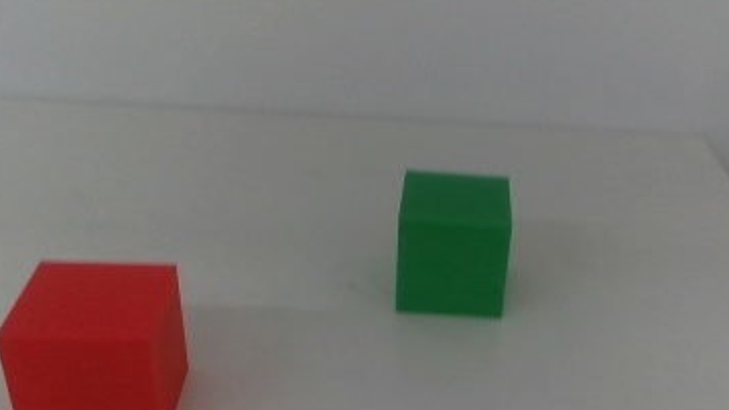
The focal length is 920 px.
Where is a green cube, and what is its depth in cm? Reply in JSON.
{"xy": [455, 242], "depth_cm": 41.6}
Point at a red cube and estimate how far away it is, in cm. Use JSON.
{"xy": [92, 352], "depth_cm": 32.0}
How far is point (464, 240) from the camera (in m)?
0.415
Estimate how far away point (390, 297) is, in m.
0.450
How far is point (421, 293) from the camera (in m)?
0.433
